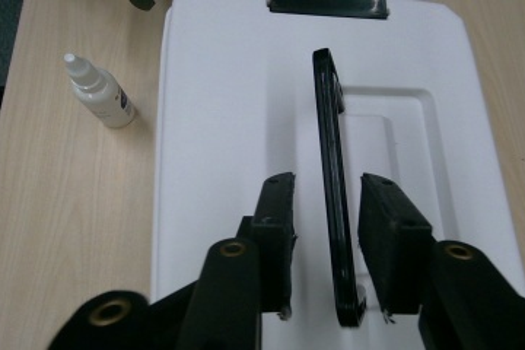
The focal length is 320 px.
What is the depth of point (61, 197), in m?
0.265
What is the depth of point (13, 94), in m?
0.280
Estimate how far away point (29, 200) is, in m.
0.260
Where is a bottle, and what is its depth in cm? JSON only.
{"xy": [99, 92], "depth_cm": 23.7}
